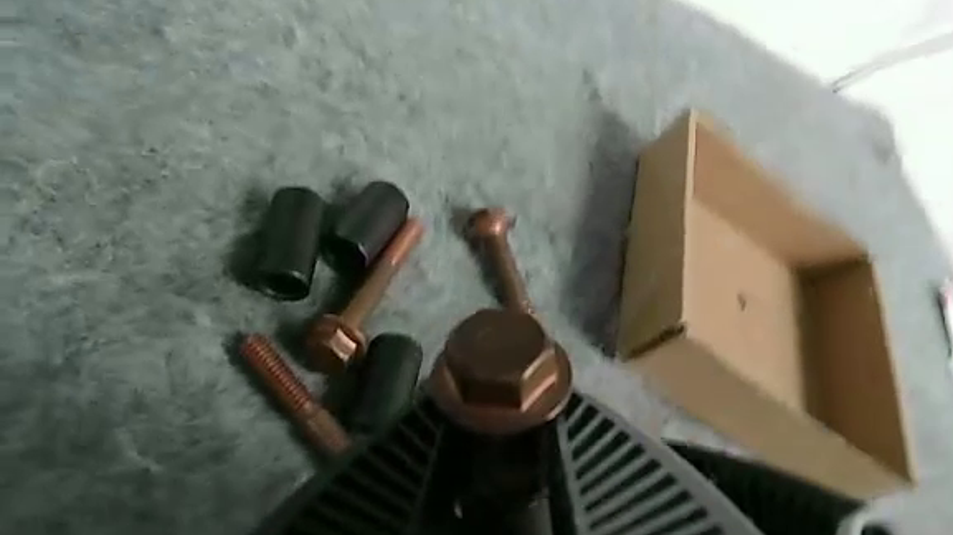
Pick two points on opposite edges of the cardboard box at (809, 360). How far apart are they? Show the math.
Actual span ≈ 16.5 cm
Edges: (633, 211), (907, 442)
Apparent span = √((907 − 633)² + (442 − 211)²) = 358 px
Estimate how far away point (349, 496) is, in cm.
9.6
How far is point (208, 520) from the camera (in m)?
0.183
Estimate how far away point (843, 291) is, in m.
0.429
